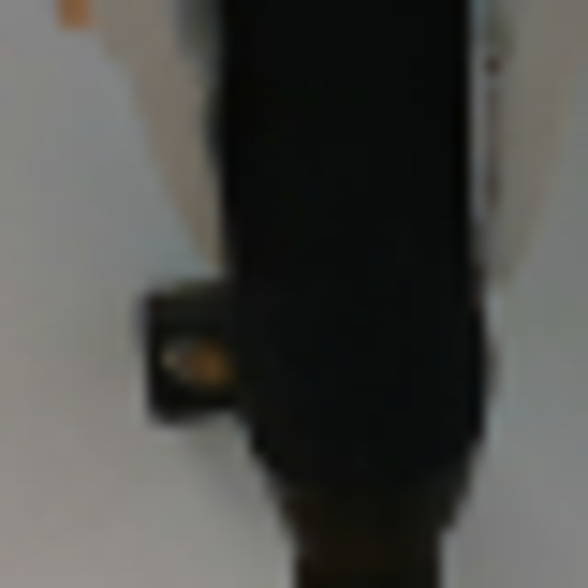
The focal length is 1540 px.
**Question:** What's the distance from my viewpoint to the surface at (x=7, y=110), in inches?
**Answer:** 10.1 in.

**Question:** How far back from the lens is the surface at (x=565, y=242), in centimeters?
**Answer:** 27.6 cm.

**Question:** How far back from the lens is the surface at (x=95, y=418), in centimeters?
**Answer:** 28.1 cm.

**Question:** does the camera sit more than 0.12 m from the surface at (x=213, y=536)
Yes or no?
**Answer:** Yes.

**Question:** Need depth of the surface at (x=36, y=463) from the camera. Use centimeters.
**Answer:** 28.4 cm.

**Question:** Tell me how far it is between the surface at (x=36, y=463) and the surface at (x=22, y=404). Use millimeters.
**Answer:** 12 mm.

